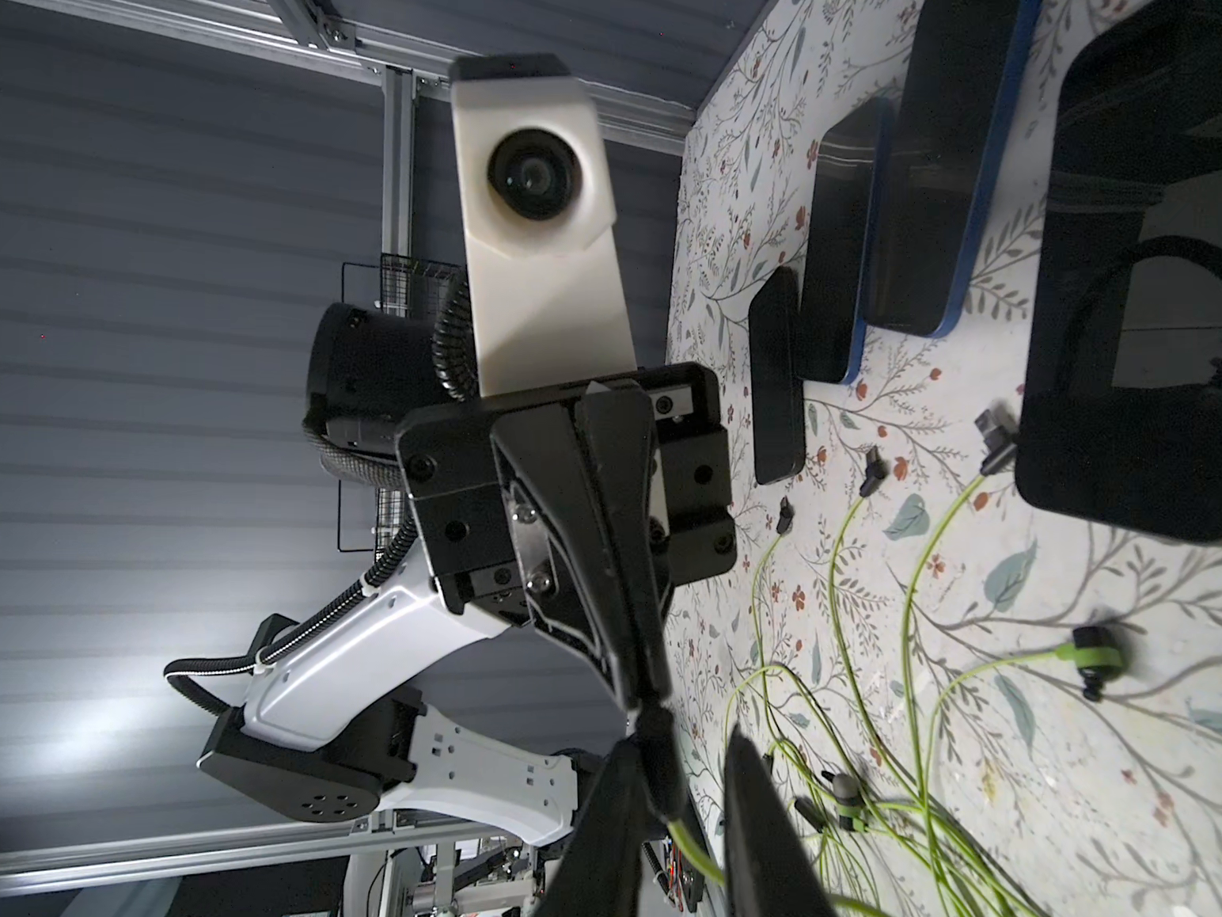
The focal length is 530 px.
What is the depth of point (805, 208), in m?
0.384
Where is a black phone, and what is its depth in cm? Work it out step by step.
Location: (772, 308)
Edge pixels: (770, 274), (781, 479)
Apparent span = √((781 - 770)² + (479 - 274)²) = 205 px
Real span ≈ 15.1 cm
Distance from the camera = focal length · real span / apparent span = 530 · 15.1 / 205 = 39.0 cm
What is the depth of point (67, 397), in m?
0.646
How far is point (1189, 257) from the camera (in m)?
0.150
